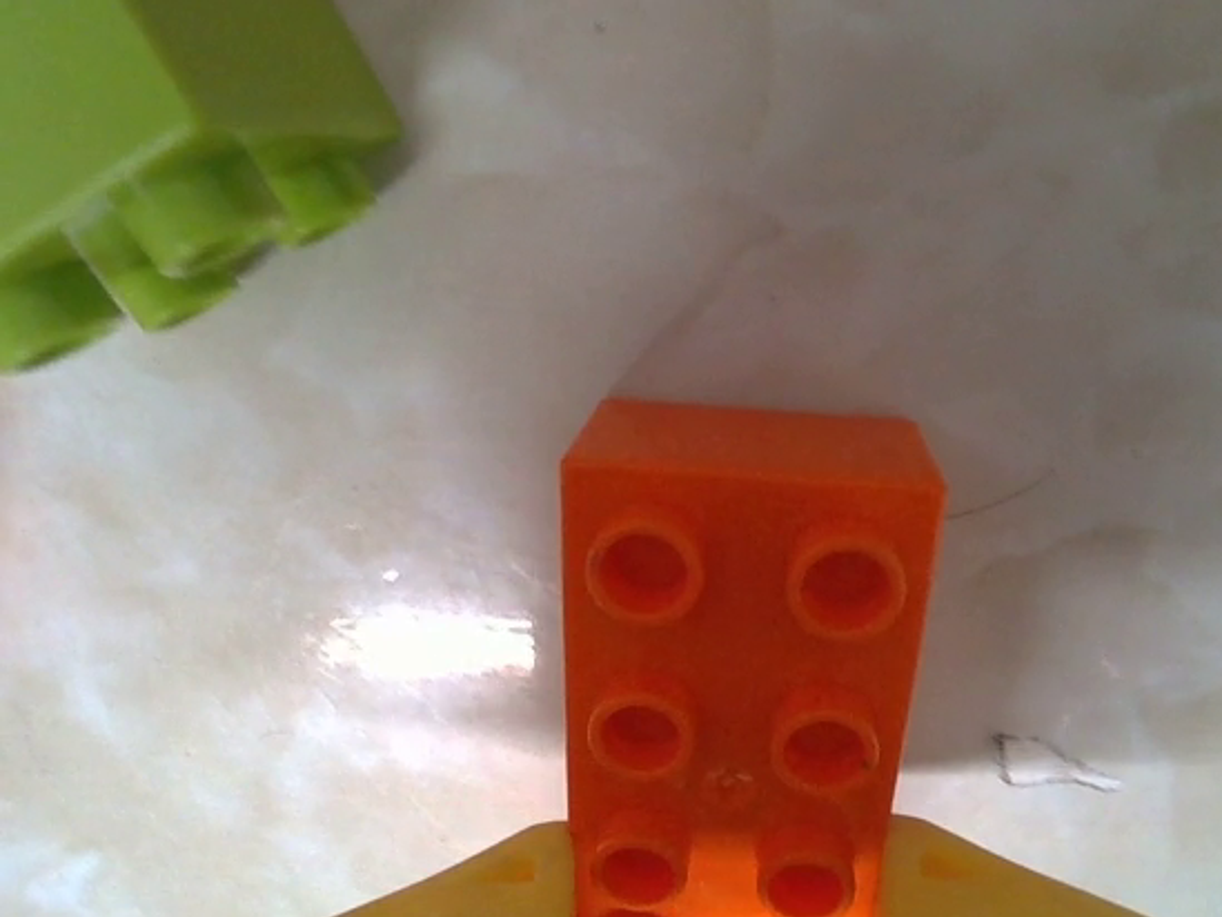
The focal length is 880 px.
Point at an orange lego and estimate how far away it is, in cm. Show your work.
Location: (749, 550)
Endpoints: (568, 708), (903, 730)
Apparent size = √((903 - 568)² + (730 - 708)²) = 336 px
Real size ≈ 3.0 cm
Depth = focal length · real size / apparent size = 880 · 3.0 / 336 = 7.9 cm
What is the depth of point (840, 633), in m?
0.071
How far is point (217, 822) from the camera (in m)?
0.115
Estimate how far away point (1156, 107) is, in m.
0.075
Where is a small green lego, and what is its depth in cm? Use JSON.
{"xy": [185, 134], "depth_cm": 5.2}
